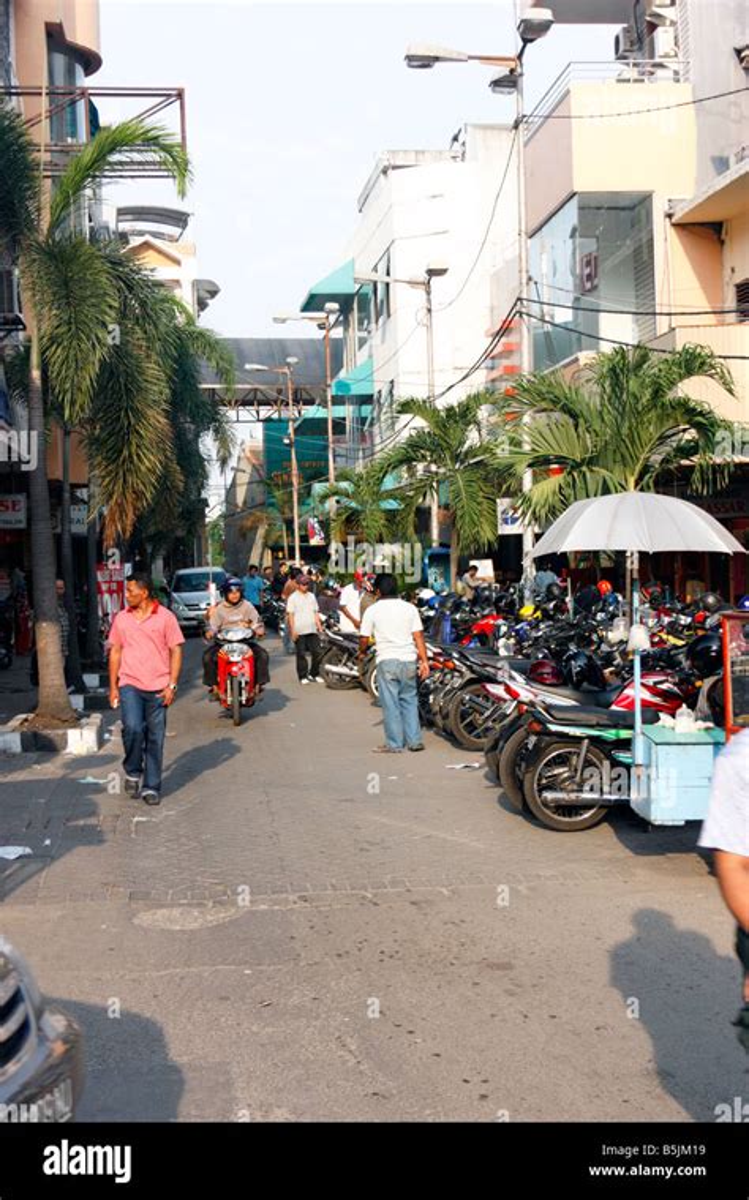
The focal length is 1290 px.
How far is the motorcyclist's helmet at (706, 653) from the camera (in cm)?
918.0
